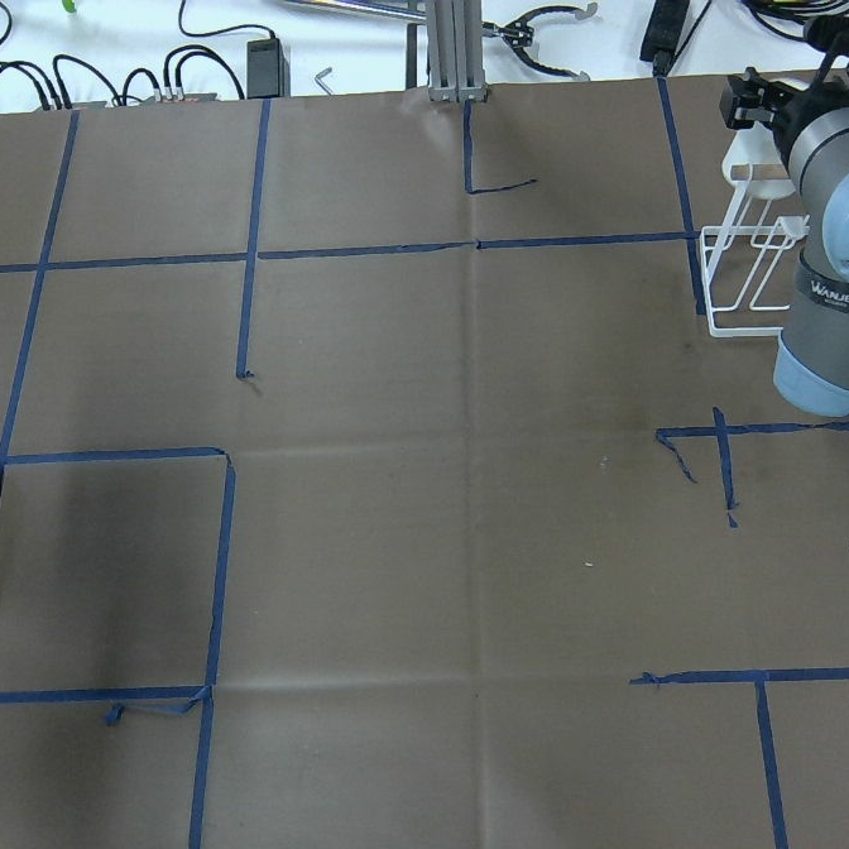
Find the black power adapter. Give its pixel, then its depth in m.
(268, 70), 1.200 m
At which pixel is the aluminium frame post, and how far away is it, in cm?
(454, 27), 97.2 cm
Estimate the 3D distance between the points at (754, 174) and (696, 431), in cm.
24.4
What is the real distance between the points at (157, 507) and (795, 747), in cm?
62.7
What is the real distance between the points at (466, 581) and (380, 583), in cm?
8.1
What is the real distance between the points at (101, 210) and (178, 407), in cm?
29.5
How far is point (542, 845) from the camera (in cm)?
72.5
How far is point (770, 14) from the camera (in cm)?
121.4
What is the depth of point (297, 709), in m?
0.787
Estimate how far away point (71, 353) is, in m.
0.953
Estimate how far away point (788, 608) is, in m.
0.800
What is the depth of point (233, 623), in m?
0.824
